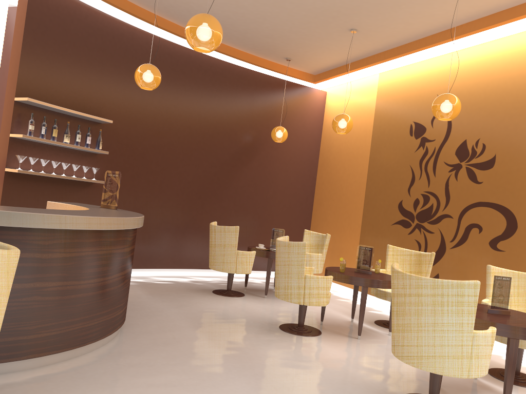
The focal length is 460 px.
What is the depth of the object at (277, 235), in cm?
714.6
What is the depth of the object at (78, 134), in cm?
619.2
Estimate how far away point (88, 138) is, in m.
6.29
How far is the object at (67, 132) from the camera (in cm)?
606.4
